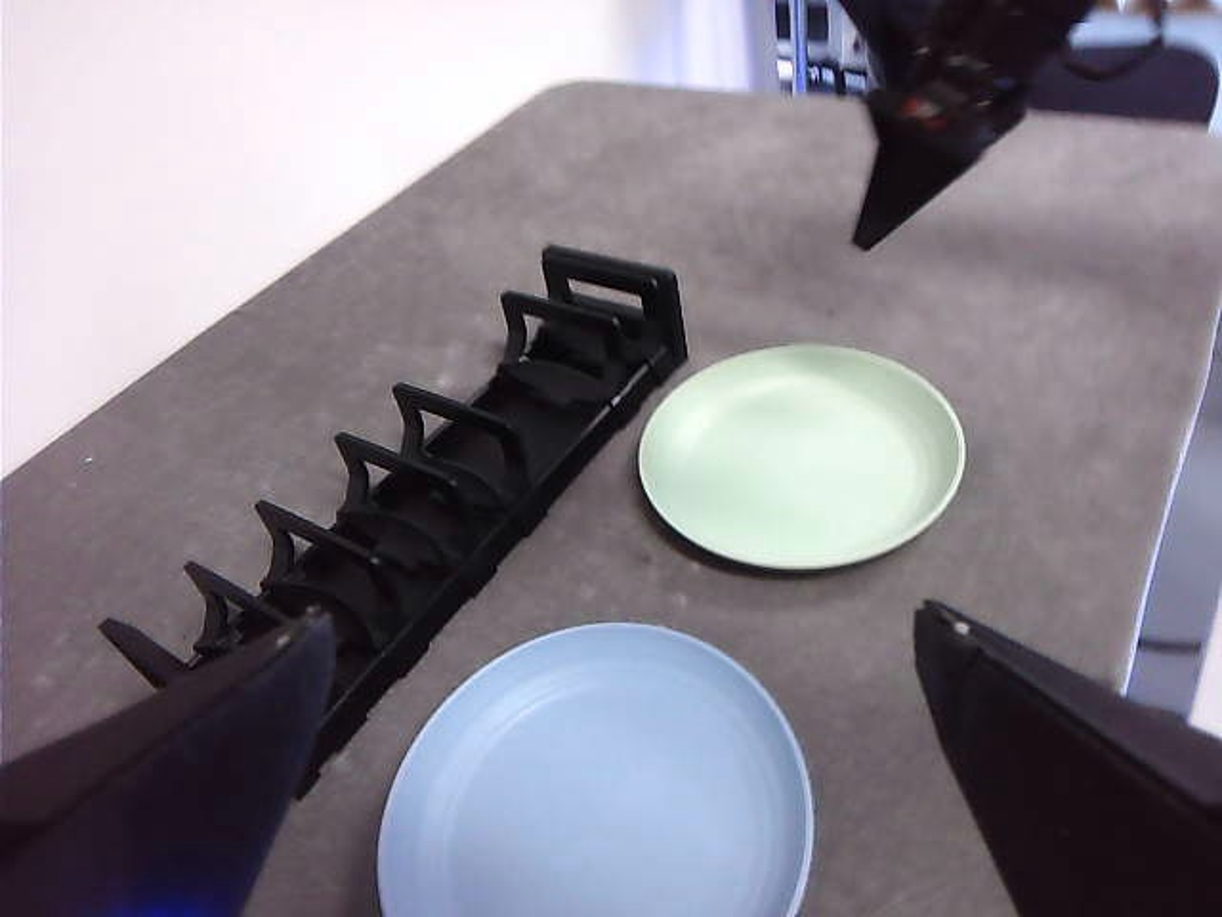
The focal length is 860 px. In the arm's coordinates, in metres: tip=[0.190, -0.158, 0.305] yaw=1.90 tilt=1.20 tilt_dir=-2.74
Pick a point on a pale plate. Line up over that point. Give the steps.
Pale plate: at (613, 772)
Spot straight below the gripper: below the picture
Gap right in the picture ≈ -0.064 m
Gap up in the picture ≈ 0.134 m
Picture right, in the arm's axes = (cos(yaw), sin(yaw)) = (cos(1.90), sin(1.90)) = (-0.323, 0.946)
Picture up, in the arm's axes = (-sin(yaw), cos(yaw)) = (-0.946, -0.323)
Move = gap right × picture right + gap up × picture up = -0.064 × (-0.323, 0.946) + 0.134 × (-0.946, -0.323) = (-0.106, -0.104) m
Target = tip + move = (0.190, -0.158) + (-0.106, -0.104) = (0.084, -0.262) m
Distance to move = √((-0.106)² + (-0.104)²) = 0.148 m
Lined up before moving (within 0.02 m)? 0.148 ≥ 0.02, so no
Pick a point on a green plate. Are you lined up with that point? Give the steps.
Green plate: at (799, 457)
Spot straight below the gripper: below the picture
Gap right in the picture ≈ 0.058 m
Gap up in the picture ≈ 0.340 m
Picture right, in the arm's axes = (cos(yaw), sin(yaw)) = (cos(1.90), sin(1.90)) = (-0.323, 0.946)
Picture up, in the arm's axes = (-sin(yaw), cos(yaw)) = (-0.946, -0.323)
Move = gap right × picture right + gap up × picture up = 0.058 × (-0.323, 0.946) + 0.340 × (-0.946, -0.323) = (-0.340, -0.055) m
Target = tip + move = (0.190, -0.158) + (-0.340, -0.055) = (-0.150, -0.213) m
Distance to move = √((-0.340)² + (-0.055)²) = 0.344 m
Lined up (within 0.02 m)? 0.344 ≥ 0.02, so no
